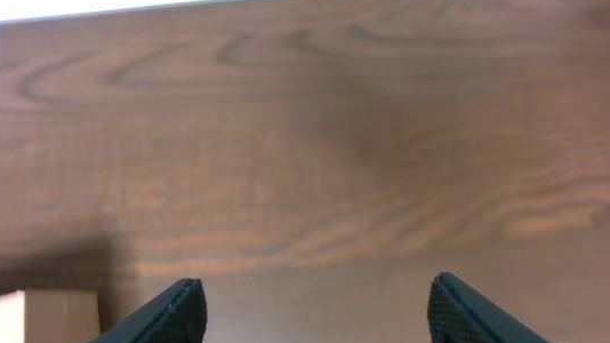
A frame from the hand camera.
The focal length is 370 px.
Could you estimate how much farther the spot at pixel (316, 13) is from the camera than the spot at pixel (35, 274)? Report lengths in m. 0.103 m
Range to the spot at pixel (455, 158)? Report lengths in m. 0.410 m
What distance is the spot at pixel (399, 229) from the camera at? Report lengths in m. 0.386 m
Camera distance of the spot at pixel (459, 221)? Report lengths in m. 0.387 m
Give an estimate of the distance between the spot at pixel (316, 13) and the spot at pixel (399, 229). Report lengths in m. 0.294 m
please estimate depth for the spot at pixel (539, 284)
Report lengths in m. 0.364 m
